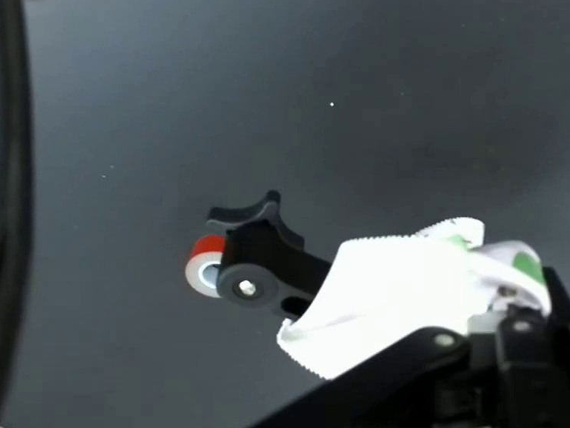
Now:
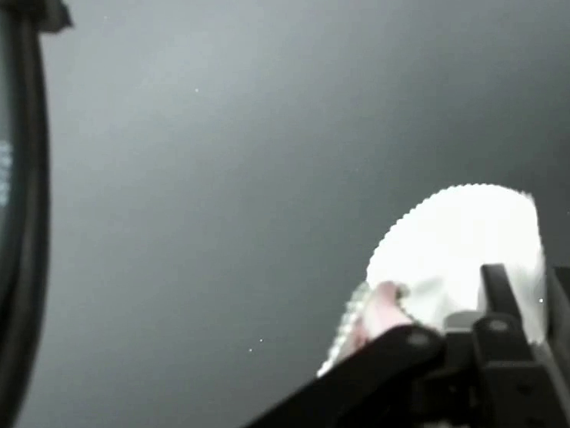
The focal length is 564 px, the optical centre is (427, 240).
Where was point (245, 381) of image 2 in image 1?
[104, 206]
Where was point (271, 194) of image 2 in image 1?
[95, 37]
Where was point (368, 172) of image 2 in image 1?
[179, 12]
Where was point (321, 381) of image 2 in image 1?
on the gripper
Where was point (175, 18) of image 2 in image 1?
out of view
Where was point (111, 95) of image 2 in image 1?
out of view
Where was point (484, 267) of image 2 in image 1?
moved
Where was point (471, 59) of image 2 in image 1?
out of view
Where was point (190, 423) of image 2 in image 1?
[61, 251]
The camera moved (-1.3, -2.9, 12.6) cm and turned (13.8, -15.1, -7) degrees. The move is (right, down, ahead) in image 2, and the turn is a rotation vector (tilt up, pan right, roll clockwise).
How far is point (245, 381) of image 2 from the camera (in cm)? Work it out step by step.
Match in image 1: (104, 206)
Lens distortion: small
With the camera's turn undone = (104, 206) rotated by (-13.8, 15.1, 7) degrees = (276, 313)
Disparity in y = 313 - 381 = -68 px
Pixels from centre = 313 - 240 = 73 px
Depth = (focal length * move down - pixels from centre * move ahead) / disparity = (564 * (-2.9) - 73 * 12.6) / (-68) = (-1635.6 - 919.8) / (-68) = -2555.4 / (-68) = 37.6 cm
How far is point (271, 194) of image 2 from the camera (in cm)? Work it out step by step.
Match in image 1: (95, 37)
Lens distortion: small
With the camera's turn undone = (95, 37) rotated by (-13.8, 15.1, 7) degrees = (299, 169)
Disparity in x = 299 - 271 = 28 px
Pixels from centre = 299 - 427 = -128 px
Depth = (focal length * move right - pixels from centre * move ahead) / disparity = (564 * (-1.3) - (-128) * 12.6) / 28 = (-733.2 - (-1612.8)) / 28 = 879.6 / 28 = 31.4 cm
